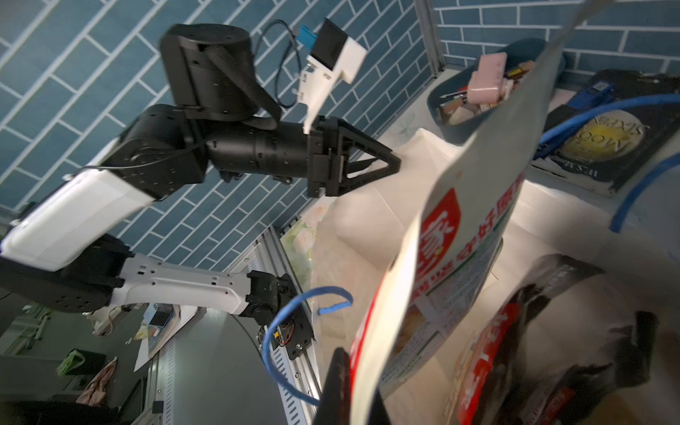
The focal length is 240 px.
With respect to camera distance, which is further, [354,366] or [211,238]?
[211,238]

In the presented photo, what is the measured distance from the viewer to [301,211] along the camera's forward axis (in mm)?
781

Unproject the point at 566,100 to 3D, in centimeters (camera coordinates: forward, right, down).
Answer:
(46.9, 43.8, -22.0)

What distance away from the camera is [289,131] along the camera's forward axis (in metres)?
0.240

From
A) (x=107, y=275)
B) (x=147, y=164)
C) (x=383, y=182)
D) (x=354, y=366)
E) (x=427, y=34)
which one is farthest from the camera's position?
(x=427, y=34)

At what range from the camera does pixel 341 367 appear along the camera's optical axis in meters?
0.079

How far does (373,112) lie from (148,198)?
653mm

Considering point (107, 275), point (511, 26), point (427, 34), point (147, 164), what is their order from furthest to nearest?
1. point (427, 34)
2. point (511, 26)
3. point (107, 275)
4. point (147, 164)

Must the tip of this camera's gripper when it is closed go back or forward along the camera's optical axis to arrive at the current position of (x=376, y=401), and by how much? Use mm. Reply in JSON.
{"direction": "back", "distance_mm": 30}

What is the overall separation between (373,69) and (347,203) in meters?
0.546

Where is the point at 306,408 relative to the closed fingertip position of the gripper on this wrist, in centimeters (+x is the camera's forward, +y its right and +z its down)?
(35.8, -7.1, 28.3)

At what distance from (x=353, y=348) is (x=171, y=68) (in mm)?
232

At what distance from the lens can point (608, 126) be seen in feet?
1.319

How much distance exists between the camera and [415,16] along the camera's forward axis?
25.77 inches

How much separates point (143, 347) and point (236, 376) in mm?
459

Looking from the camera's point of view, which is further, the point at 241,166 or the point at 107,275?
the point at 107,275

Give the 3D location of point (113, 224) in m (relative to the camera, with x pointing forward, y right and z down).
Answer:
(0.263, -0.254, 0.004)

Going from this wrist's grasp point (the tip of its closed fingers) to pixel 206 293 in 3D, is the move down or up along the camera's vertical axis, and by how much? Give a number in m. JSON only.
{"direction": "down", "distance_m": 0.066}

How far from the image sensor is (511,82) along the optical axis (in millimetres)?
492

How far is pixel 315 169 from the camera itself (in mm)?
234

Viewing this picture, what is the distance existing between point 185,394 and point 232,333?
18.8cm

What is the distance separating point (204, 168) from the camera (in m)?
0.238

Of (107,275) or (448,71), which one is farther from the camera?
(448,71)

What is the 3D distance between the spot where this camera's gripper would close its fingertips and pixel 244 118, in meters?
0.212

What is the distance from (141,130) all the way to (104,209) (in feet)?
0.313

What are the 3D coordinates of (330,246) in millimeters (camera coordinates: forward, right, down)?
(290, -15, 30)

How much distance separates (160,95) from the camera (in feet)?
1.595
